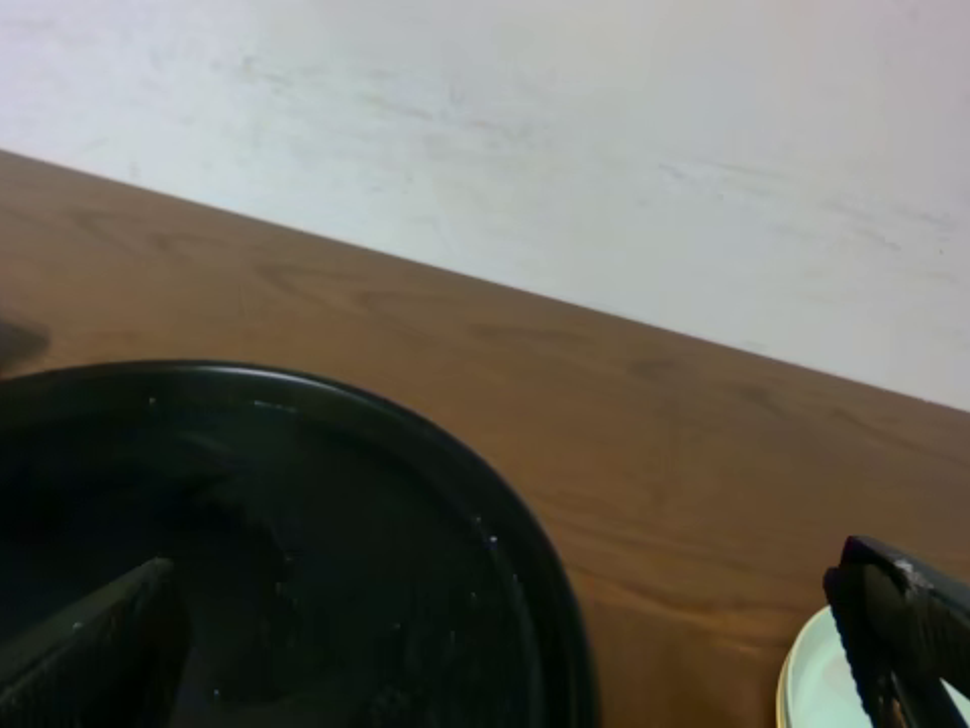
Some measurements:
Prompt: how far ahead along the gripper direction is the tray at (255,466)
Tell me briefly.
Response: Looks like 22.3cm.

Prompt: Identify whether the tray at (255,466) is left or right of the gripper in the image. Tell me briefly.
Response: Hmm, left.

